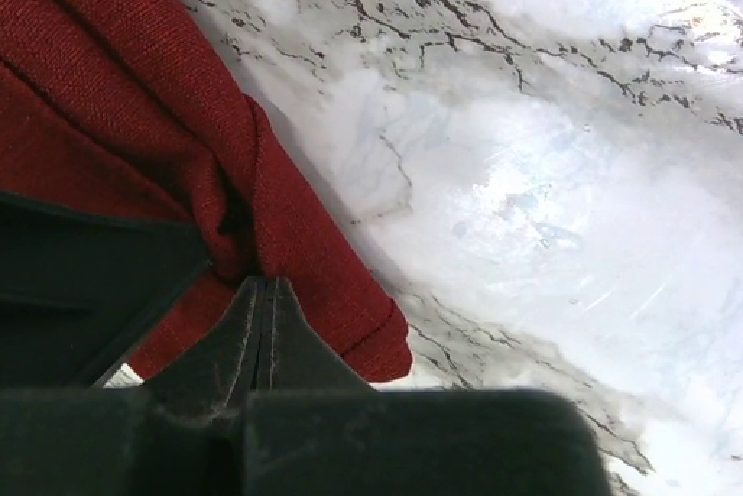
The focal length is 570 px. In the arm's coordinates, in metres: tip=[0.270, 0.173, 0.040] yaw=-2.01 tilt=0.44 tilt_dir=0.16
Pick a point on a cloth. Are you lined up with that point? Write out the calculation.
Cloth: at (6, 20)
Spot straight below the gripper: (293, 239)
Offset right in the picture ~ -0.068 m
Offset up in the picture ~ 0.064 m
Picture right, in the arm's axes = (cos(yaw), sin(yaw)) = (cos(-2.01), sin(-2.01)) = (-0.425, -0.905)
Picture up, in the arm's axes = (-sin(yaw), cos(yaw)) = (0.905, -0.425)
Move = offset right * picture right + offset up * picture up = -0.068 * (-0.425, -0.905) + 0.064 * (0.905, -0.425) = (0.087, 0.034) m
Goal = tip + move = (0.270, 0.173) + (0.087, 0.034) = (0.357, 0.207) m
Length of the move = sqrt(0.087**2 + 0.034**2) = 0.093 m
Lined up (within 0.02 m)? 0.093 >= 0.02, so no
